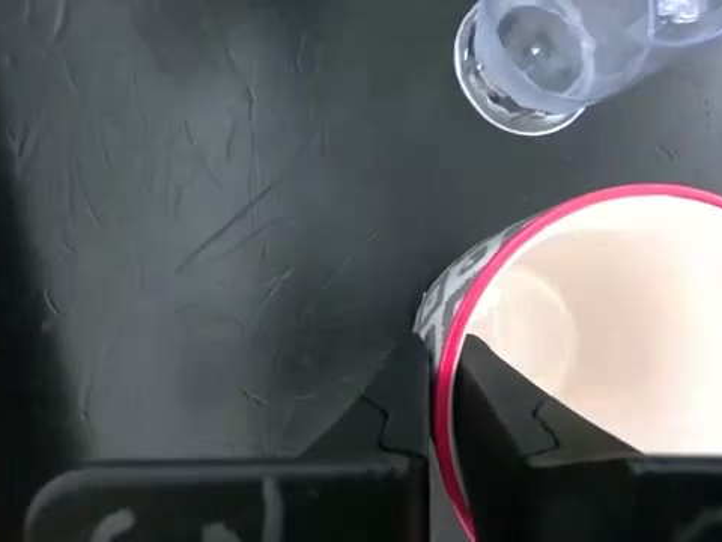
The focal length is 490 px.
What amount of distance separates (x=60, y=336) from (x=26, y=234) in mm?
38

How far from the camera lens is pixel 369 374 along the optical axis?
19.2 cm

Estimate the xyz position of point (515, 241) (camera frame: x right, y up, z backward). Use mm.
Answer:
(27, 5, -85)

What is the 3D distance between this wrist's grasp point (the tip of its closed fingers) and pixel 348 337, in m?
0.09

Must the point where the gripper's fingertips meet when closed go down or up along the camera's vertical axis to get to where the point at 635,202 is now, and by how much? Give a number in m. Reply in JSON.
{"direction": "up", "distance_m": 0.034}

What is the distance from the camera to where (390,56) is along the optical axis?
0.20 m

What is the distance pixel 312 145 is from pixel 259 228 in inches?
1.54

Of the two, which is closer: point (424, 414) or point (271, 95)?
point (424, 414)

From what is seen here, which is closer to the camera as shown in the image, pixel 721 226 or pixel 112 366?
pixel 721 226

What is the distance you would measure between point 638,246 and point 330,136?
0.12 m

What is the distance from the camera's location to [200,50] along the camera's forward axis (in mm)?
193

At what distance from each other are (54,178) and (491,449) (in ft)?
0.60

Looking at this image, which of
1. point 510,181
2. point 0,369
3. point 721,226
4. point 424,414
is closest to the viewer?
point 424,414

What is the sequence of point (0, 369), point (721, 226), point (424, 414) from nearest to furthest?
point (424, 414) → point (721, 226) → point (0, 369)

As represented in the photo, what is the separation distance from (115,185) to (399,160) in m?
0.11

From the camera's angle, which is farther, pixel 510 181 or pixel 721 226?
pixel 510 181

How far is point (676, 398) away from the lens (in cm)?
11.9

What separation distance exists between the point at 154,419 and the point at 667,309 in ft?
0.56

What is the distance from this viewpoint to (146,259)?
0.18 metres

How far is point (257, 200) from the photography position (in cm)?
19.1

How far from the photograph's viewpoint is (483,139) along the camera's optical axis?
20.5 cm

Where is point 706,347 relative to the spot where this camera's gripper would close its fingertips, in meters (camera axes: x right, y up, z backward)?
(0.065, 0.002, -0.002)

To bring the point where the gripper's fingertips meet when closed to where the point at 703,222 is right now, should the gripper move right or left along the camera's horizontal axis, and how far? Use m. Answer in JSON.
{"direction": "right", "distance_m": 0.052}

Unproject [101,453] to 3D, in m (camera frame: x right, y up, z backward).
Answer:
(-0.092, -0.065, -0.178)

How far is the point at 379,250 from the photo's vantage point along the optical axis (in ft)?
0.64

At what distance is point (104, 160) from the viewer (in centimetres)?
18.5

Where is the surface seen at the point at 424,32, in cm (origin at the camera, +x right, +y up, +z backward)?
(2.7, 10.1, -20.5)
